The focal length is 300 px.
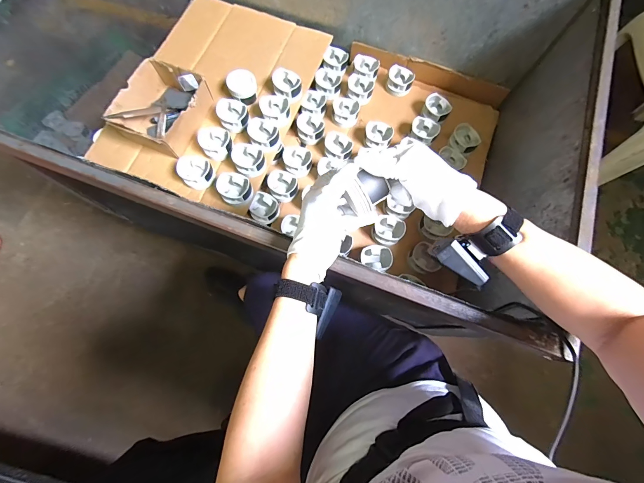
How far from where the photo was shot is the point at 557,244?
32.1 centimetres

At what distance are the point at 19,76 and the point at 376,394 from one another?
0.92 metres

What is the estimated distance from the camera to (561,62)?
25.56 inches

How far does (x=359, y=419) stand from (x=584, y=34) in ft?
2.75

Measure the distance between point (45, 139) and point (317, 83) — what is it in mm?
1026

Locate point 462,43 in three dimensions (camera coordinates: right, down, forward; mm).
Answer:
(379, -532, 802)

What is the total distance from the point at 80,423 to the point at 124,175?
0.94m

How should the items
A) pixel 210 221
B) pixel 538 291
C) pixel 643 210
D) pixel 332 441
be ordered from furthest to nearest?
1. pixel 643 210
2. pixel 210 221
3. pixel 332 441
4. pixel 538 291

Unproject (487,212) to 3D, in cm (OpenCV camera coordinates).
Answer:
(18.4, -3.2, 33.1)

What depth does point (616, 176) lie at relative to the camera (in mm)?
1024

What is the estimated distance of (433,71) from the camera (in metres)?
0.89

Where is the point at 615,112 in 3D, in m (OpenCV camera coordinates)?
(1.285, -0.565, 1.302)

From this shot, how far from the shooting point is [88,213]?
1.11 m

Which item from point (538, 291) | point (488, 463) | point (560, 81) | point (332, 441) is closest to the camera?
point (488, 463)

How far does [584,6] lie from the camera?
0.63 m

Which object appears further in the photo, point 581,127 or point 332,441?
point 581,127

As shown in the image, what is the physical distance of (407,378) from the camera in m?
0.44

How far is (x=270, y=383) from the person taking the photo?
0.954 ft

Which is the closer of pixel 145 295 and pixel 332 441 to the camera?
pixel 332 441

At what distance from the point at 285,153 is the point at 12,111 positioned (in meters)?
0.59

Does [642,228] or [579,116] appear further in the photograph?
[642,228]

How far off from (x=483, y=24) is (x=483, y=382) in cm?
102.6

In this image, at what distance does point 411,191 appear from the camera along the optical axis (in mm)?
357
